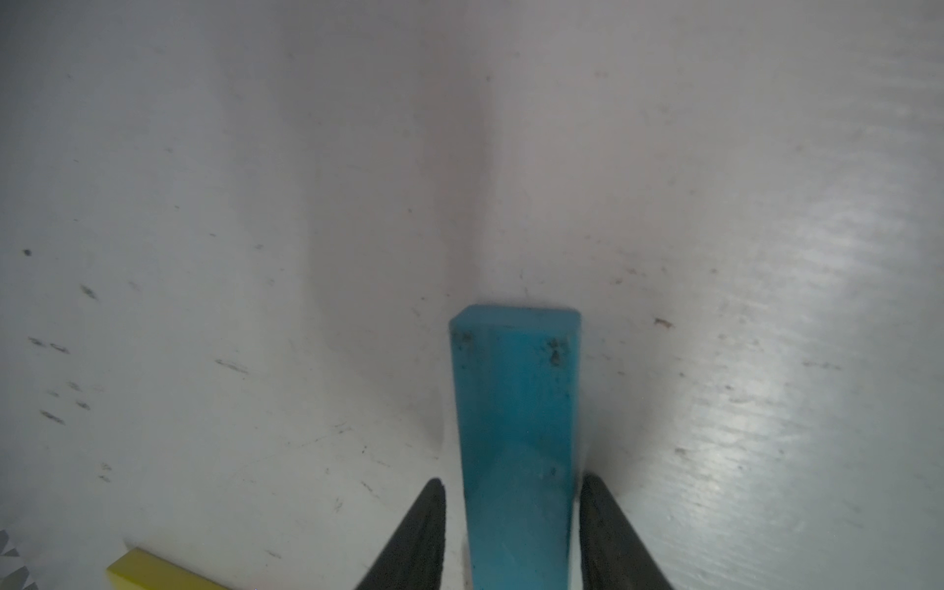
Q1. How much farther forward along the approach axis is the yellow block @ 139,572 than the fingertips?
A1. 3.3 centimetres in the pointing direction.

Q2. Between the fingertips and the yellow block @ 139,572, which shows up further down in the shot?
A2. In the shot, the yellow block @ 139,572 appears further down.

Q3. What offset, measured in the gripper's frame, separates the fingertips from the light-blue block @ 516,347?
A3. It needs 0.1 centimetres right, 5.0 centimetres up and 0.5 centimetres back.

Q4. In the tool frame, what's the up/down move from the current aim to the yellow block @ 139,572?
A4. Estimate: 10.7 centimetres down.

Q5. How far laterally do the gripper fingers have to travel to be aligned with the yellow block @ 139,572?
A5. 18.9 centimetres left to line up with the yellow block @ 139,572.

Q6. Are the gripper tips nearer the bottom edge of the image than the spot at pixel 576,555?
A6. No.

